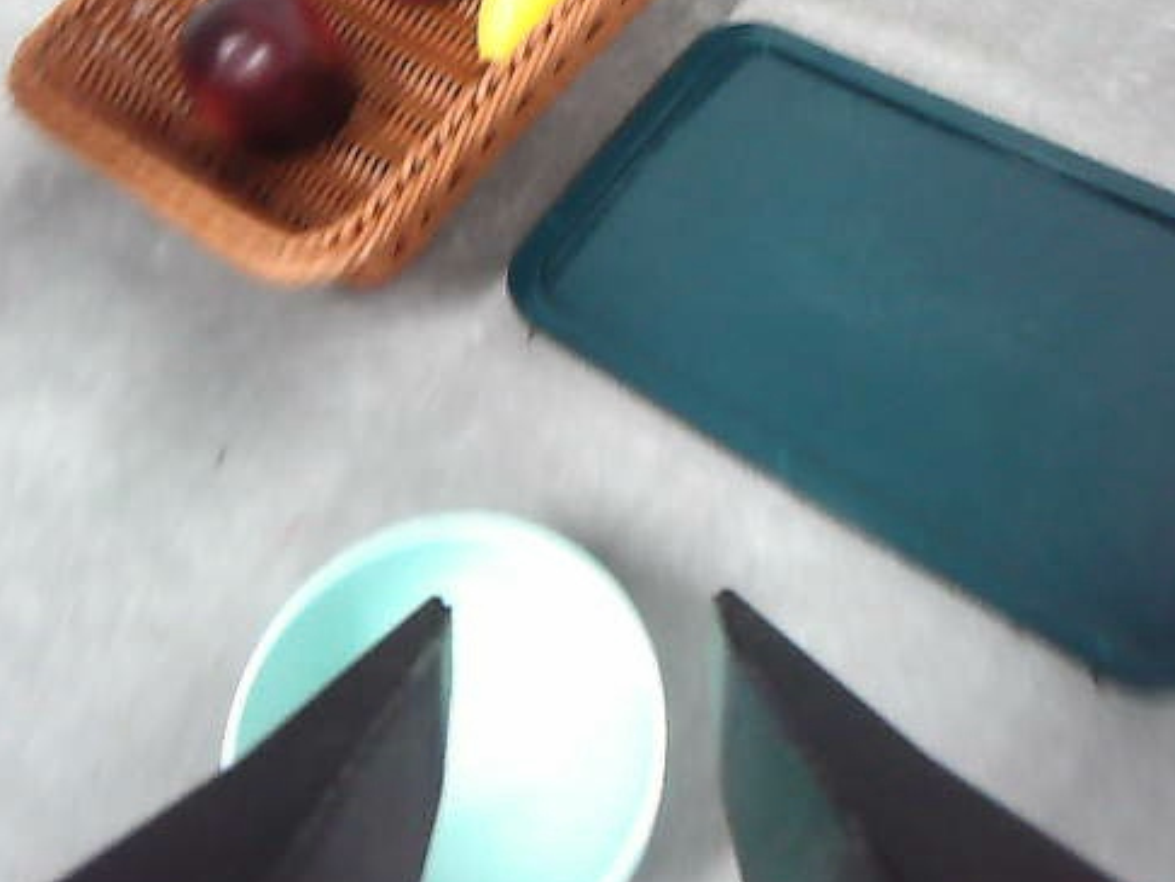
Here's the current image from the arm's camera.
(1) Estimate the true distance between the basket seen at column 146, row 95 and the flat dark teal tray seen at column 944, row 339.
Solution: roughly 33.8 cm
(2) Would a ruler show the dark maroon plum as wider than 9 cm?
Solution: no
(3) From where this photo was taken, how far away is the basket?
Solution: roughly 46.4 cm
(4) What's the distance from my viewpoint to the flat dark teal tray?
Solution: roughly 37.0 cm
